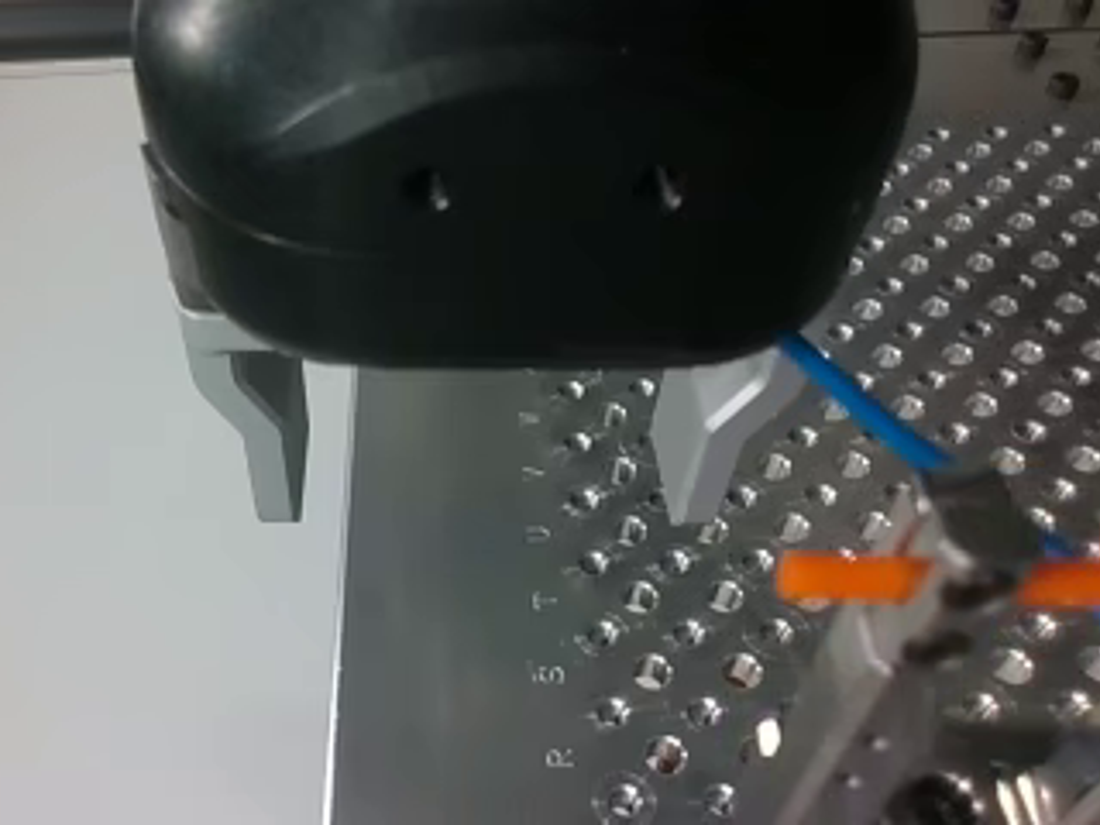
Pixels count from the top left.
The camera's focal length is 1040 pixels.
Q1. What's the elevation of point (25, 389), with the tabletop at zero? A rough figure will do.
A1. 0 centimeters

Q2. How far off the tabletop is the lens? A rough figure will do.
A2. 22 centimeters

